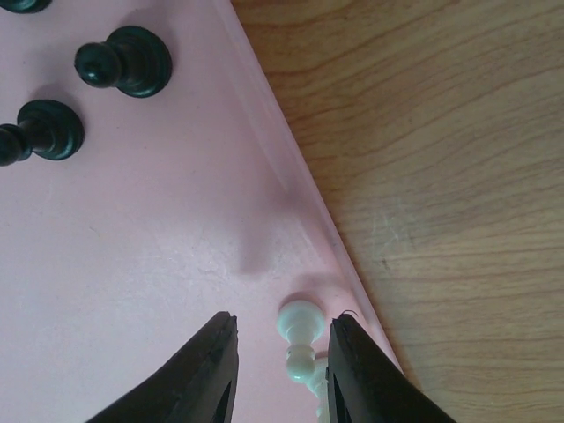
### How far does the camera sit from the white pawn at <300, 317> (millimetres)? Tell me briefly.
108 millimeters or so.

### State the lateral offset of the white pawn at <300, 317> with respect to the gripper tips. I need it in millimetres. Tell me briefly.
That's 5 millimeters to the right.

